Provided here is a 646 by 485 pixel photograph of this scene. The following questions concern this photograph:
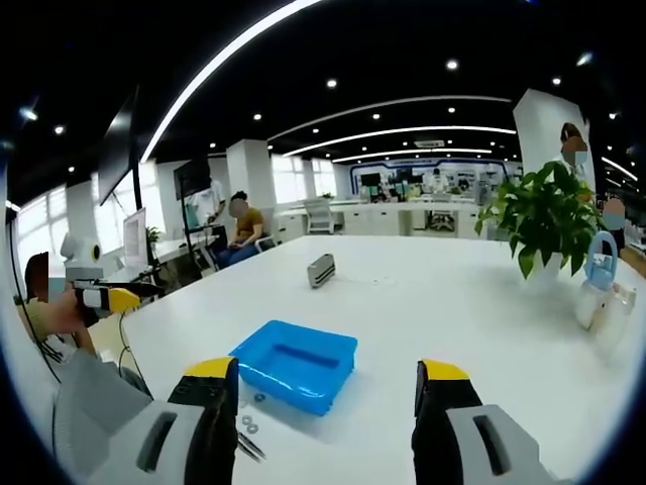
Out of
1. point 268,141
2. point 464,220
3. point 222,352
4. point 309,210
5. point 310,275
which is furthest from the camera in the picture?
point 268,141

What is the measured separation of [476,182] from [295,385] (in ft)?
10.533

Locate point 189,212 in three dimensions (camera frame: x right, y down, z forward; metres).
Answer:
(-1.265, -0.420, 1.655)

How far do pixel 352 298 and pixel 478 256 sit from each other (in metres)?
0.539

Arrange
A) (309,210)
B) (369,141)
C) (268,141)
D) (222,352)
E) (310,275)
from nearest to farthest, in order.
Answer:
(222,352) < (310,275) < (309,210) < (268,141) < (369,141)

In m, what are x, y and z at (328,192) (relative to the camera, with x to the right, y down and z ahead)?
(0.073, -1.759, 5.551)

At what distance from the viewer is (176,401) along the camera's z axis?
0.243 ft

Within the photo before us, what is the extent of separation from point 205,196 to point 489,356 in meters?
2.839

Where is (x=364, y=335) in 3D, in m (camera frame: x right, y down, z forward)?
(0.072, 0.144, 0.371)

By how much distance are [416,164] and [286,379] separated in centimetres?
595.8

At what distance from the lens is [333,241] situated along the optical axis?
3.649 feet

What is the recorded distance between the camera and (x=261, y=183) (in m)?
3.833

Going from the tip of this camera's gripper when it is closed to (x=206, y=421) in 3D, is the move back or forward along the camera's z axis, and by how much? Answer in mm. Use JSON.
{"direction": "back", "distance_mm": 58}

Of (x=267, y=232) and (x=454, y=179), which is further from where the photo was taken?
(x=454, y=179)

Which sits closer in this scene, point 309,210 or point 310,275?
point 310,275

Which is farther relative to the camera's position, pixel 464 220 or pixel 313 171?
pixel 313 171

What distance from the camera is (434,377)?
11.2cm

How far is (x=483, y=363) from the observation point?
0.236 meters

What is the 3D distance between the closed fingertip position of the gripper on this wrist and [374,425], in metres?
0.165

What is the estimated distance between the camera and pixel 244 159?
3.399 m

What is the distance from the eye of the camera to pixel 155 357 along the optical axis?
31.7 cm

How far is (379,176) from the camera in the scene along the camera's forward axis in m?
4.896

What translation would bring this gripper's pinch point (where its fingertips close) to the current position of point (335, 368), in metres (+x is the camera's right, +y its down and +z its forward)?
(0.011, 0.109, 0.174)

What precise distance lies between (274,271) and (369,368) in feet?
1.843

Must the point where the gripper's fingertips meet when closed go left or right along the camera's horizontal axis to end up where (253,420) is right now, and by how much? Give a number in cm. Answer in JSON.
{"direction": "left", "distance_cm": 9.9}

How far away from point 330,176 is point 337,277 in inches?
210.33

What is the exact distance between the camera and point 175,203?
11.268ft
